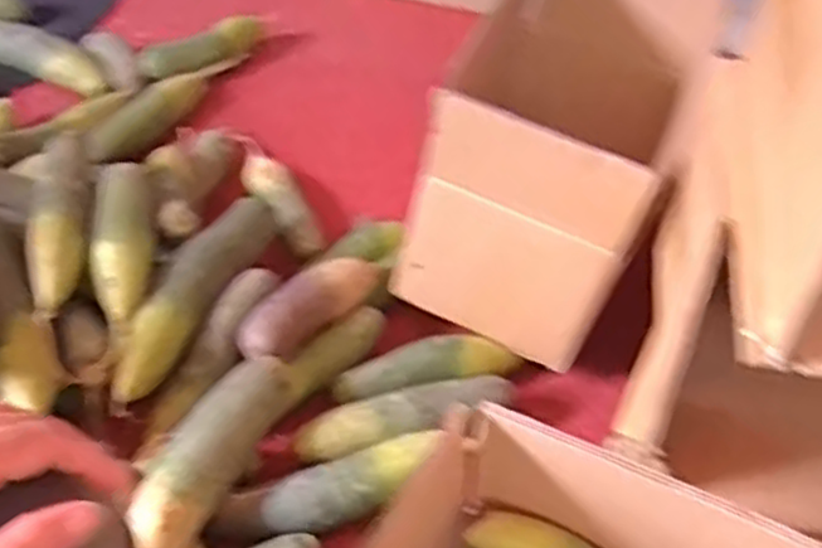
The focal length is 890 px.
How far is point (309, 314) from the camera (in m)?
0.908
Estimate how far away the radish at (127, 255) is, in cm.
90.5
